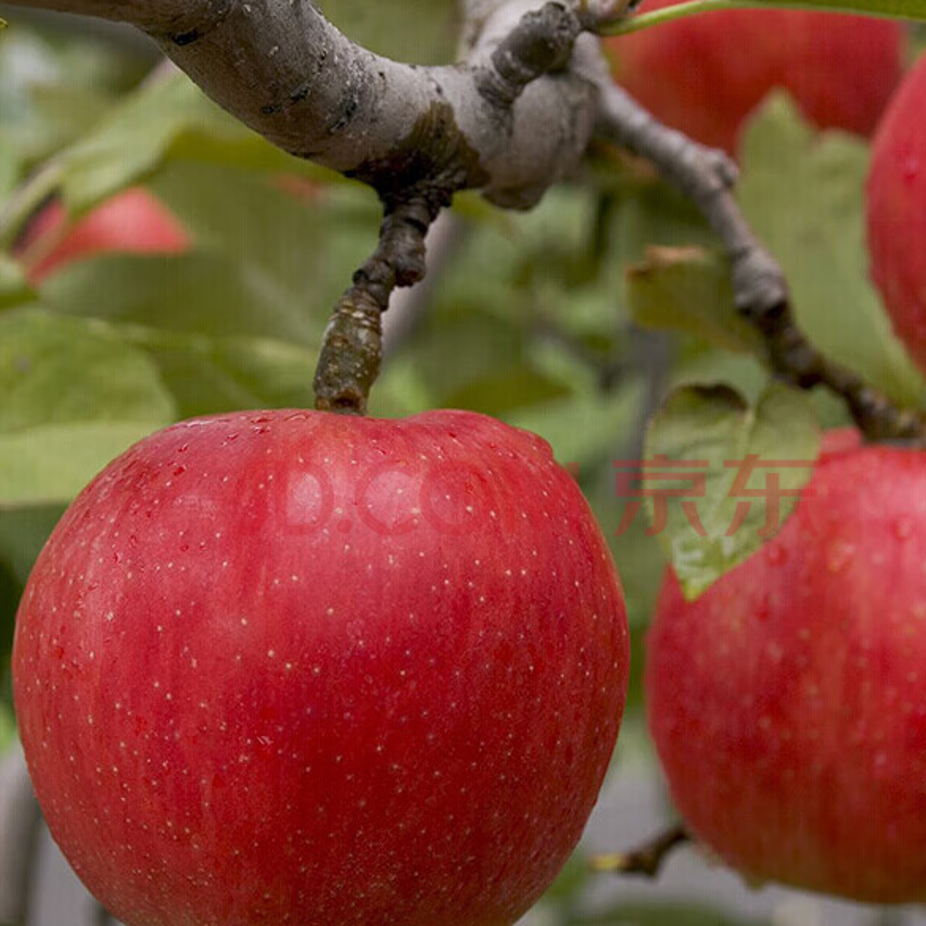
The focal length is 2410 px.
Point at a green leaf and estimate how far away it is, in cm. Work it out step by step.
Location: (822, 241)
Edges: (768, 102), (907, 406)
Apparent size = √((907 - 768)² + (406 - 102)²) = 334 px
Actual size ≈ 6.7 cm
Distance = focal length · actual size / apparent size = 2410 · 6.7 / 334 = 48.3 cm
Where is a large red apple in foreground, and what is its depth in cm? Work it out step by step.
Location: (322, 683)
Edges: (22, 740), (626, 626)
Apparent size = √((626 - 22)² + (740 - 626)²) = 615 px
Actual size ≈ 8.1 cm
Distance = focal length · actual size / apparent size = 2410 · 8.1 / 615 = 31.7 cm
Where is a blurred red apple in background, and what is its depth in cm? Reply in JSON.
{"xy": [898, 679], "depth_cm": 38.4}
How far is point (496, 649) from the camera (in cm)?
31.9
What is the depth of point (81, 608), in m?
0.322
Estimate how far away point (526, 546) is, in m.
0.323
